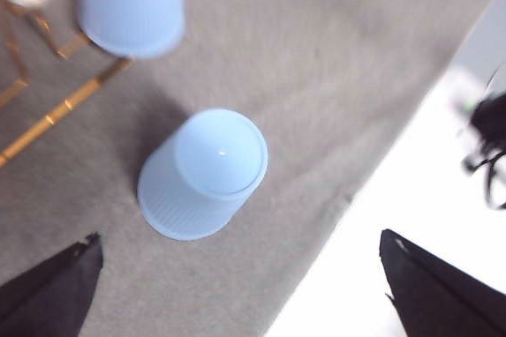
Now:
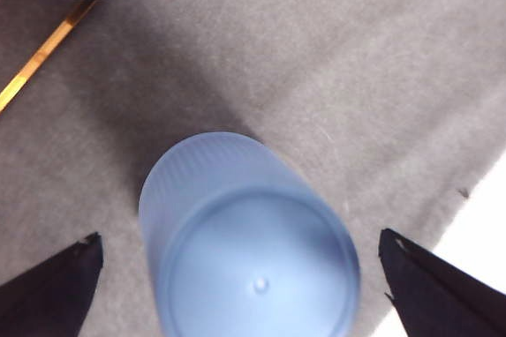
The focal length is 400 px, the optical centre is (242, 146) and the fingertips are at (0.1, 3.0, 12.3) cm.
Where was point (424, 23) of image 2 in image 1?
[316, 96]
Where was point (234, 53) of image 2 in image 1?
[203, 101]
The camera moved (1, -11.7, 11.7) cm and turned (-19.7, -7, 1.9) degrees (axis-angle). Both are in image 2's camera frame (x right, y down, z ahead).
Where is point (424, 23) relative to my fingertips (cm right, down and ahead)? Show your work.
Same point in image 1: (316, 96)
Lens distortion: small
Corrected for the turn = (316, 96) rotated by (19.7, 7, -1.9) degrees = (376, -65)
Shift in y = -65 - 23 = -88 px
Pixels from centre = -65 - 146 = -211 px
Depth = (focal length * move down - pixels from centre * move ahead) / shift = (400 * (-11.7) - (-211) * 11.7) / (-88) = (-4680 - (-2468.7)) / (-88) = -2211.3 / (-88) = 25.1 cm
Right of the camera = (x - centre x) * depth / focal length = (424 - 242) * 25.1 / 400 = 11.4 cm
Down from the camera = (y - centre y) * depth / focal length = (23 - 146) * 25.1 / 400 = -7.7 cm
From the fingertips = (right, down, depth) - fingertips = (11.4, -7.7, 25.1) - (0.1, 3.0, 12.3) = (11.3, -10.7, 12.8) cm
Would closing now pinch that exact spot? no
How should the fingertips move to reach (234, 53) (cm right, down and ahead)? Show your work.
Same point in image 1: (203, 101)
Lens distortion: small
Corrected for the turn = (203, 101) rotated by (19.7, 7, -1.9) degrees = (247, -49)
Shift in y = -49 - 53 = -102 px
Pixels from centre = -49 - 146 = -195 px
Depth = (focal length * move down - pixels from centre * move ahead) / shift = (400 * (-11.7) - (-195) * 11.7) / (-102) = (-4680 - (-2281.5)) / (-102) = -2398.5 / (-102) = 23.5 cm
Right of the camera = (x - centre x) * depth / focal length = (234 - 242) * 23.5 / 400 = -0.5 cm
Down from the camera = (y - centre y) * depth / focal length = (53 - 146) * 23.5 / 400 = -5.5 cm
From the fingertips = (right, down, depth) - fingertips = (-0.5, -5.5, 23.5) - (0.1, 3.0, 12.3) = (-0.6, -8.5, 11.2) cm
Would closing now pinch that exact spot? no
